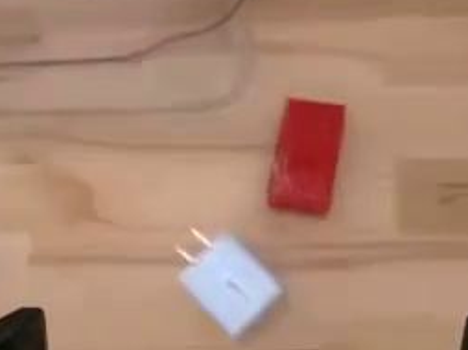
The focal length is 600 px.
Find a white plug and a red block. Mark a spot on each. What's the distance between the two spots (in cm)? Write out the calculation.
White plug: pixel (229, 284), depth ~ 32.6 cm
Red block: pixel (306, 155), depth ~ 34.1 cm
Offset across the image ~ 8.4 cm
Depth offset = 34.1 - 32.6 = 1.5 cm
Total distance = sqrt(offset across the image**2 + depth offset**2) = sqrt(8.4**2 + 1.5**2) = 8.5 cm
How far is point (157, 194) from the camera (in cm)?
36.9
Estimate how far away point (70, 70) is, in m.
0.394
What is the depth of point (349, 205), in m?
0.347
